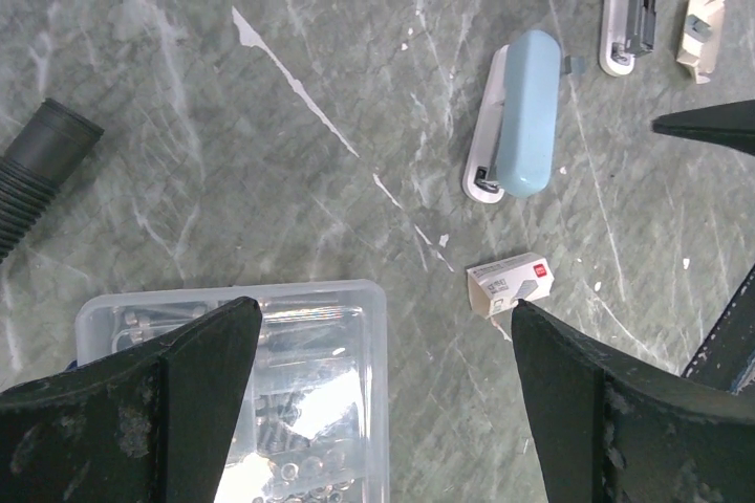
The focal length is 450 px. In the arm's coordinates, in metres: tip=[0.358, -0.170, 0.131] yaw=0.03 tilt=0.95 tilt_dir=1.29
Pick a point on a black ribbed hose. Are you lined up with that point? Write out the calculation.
Black ribbed hose: at (11, 194)
Spot straight below the gripper: (323, 288)
Offset right in the image ≈ -0.129 m
Offset up in the image ≈ 0.040 m
Image right, in the arm's axes = (cos(yaw), sin(yaw)) = (cos(0.03), sin(0.03)) = (1.000, 0.030)
Image up, in the arm's axes = (-sin(yaw), cos(yaw)) = (-0.030, 1.000)
Move = offset right · image right + offset up · image up = -0.129 · (1.000, 0.030) + 0.040 · (-0.030, 1.000) = (-0.130, 0.036) m
New position = tip + move = (0.358, -0.170) + (-0.130, 0.036) = (0.228, -0.134) m
Distance to move = √((-0.130)² + 0.036²) = 0.135 m
Lined up (within 0.02 m)? 0.135 ≥ 0.02, so no
